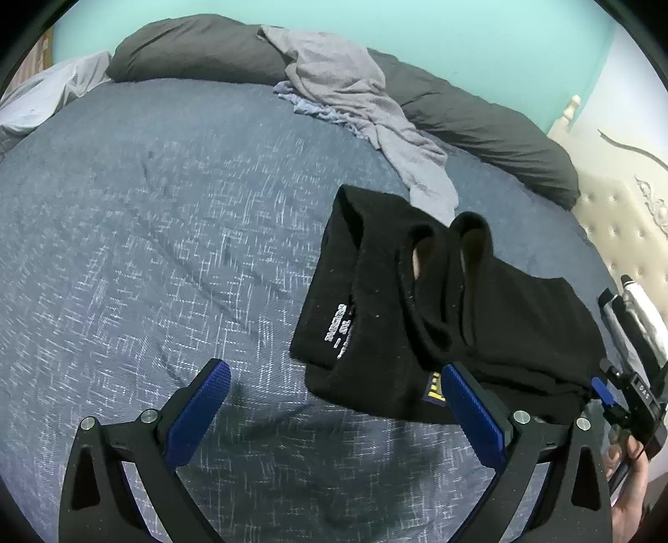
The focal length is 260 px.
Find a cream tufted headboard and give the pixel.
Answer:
(618, 217)

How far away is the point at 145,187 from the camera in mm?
208

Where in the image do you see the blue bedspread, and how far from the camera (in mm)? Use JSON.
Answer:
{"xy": [146, 209], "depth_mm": 192}

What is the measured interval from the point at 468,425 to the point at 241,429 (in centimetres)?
12.4

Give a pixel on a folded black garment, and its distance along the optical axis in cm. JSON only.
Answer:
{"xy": [418, 301], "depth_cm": 17.1}

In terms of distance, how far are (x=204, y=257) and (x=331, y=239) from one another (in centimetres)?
10.2

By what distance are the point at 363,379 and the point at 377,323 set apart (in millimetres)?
36

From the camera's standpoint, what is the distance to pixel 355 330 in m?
0.153

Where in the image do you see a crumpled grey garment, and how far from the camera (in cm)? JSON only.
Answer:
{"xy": [355, 96], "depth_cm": 45.9}

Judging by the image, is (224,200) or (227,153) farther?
(227,153)

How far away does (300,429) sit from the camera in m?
0.142

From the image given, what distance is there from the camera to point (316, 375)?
0.154 metres

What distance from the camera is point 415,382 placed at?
15.3 centimetres

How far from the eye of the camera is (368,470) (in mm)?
138

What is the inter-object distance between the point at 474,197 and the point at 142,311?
55.5cm

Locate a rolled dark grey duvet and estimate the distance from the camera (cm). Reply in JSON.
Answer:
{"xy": [480, 125], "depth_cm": 59.0}

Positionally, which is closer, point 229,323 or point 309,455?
point 309,455

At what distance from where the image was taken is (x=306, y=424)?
5.67 inches

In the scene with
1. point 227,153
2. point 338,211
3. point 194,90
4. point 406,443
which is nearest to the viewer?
point 406,443

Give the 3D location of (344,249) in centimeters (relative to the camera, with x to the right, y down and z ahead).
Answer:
(0.7, -2.6, 19.2)

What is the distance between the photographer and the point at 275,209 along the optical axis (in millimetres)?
241

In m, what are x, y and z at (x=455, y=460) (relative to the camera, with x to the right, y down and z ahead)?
(0.095, 0.138, 0.152)
